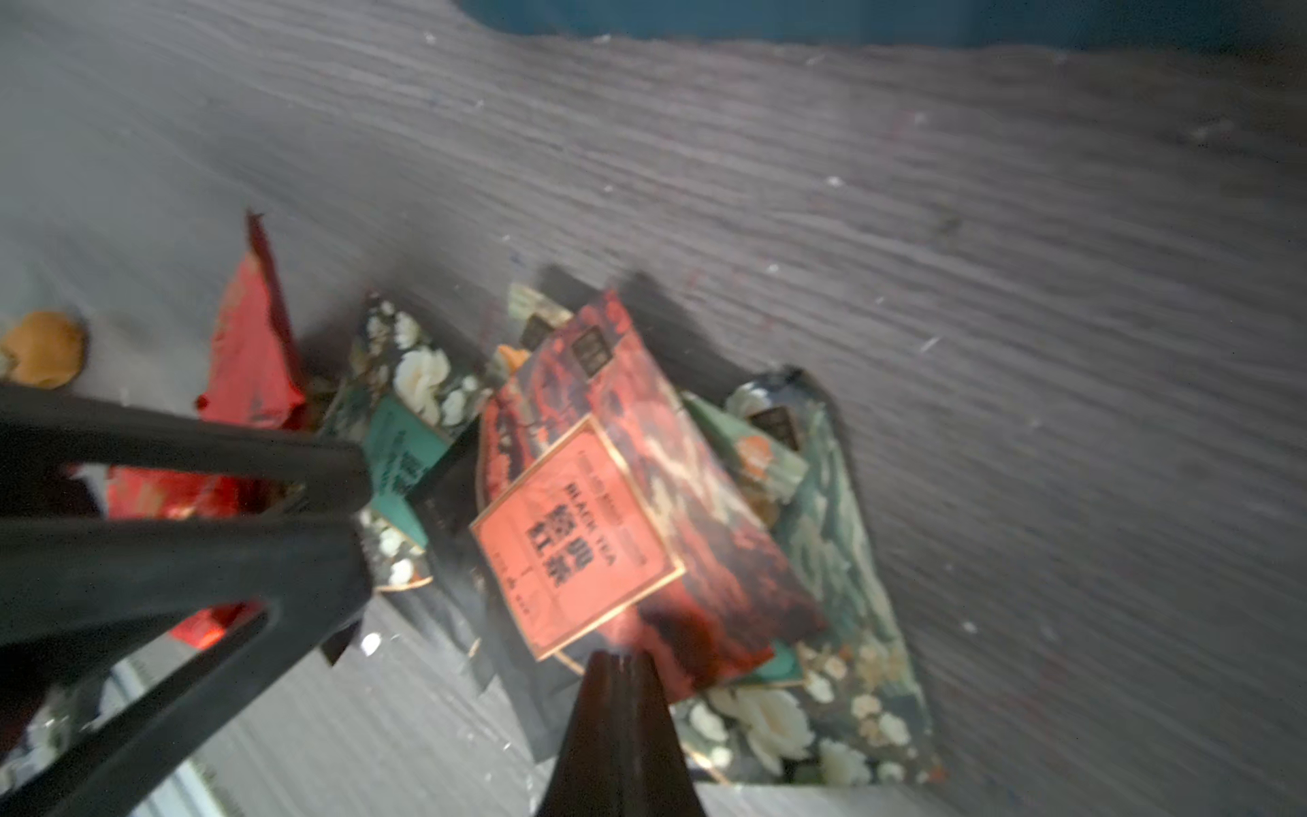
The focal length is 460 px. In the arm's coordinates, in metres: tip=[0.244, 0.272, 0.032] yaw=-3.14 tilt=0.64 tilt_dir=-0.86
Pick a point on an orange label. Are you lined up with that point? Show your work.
Orange label: pixel (587, 537)
Going straight down, the gripper lands at: (670, 633)
Gap right in the picture ≈ -0.011 m
Gap up in the picture ≈ 0.026 m
Picture right, in the arm's axes = (cos(yaw), sin(yaw)) = (cos(-3.14), sin(-3.14)) = (-1.000, -0.002)
Picture up, in the arm's axes = (-sin(yaw), cos(yaw)) = (0.002, -1.000)
Move = gap right * picture right + gap up * picture up = -0.011 * (-1.000, -0.002) + 0.026 * (0.002, -1.000) = (0.011, -0.026) m
Goal = tip + move = (0.244, 0.272) + (0.011, -0.026) = (0.255, 0.246) m
Distance to move = sqrt(0.011^2 + (-0.026)^2) = 0.028 m
Lined up (within 0.02 m)? 0.028 >= 0.02, so no
